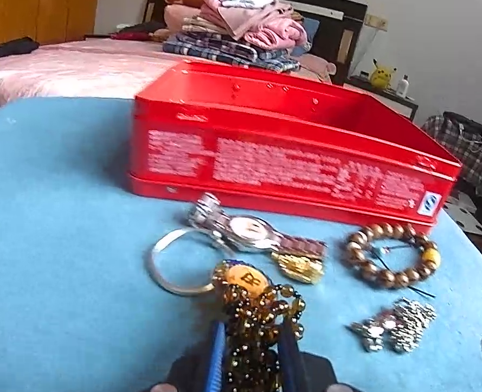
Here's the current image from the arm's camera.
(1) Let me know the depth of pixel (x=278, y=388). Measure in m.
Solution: Looks like 0.095 meters.
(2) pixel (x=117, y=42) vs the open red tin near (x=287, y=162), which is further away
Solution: pixel (x=117, y=42)
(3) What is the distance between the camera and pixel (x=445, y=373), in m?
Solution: 0.126 meters from the camera.
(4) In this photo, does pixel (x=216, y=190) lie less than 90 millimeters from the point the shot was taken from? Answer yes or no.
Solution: no
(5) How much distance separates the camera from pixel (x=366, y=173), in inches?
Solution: Close to 8.5 inches.
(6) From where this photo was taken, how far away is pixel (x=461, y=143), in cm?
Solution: Depth: 175.8 centimeters.
